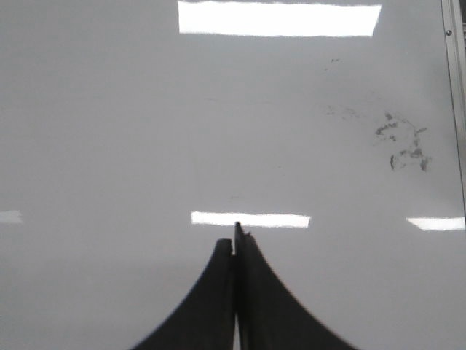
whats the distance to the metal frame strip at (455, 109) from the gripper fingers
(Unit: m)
~0.346 meters
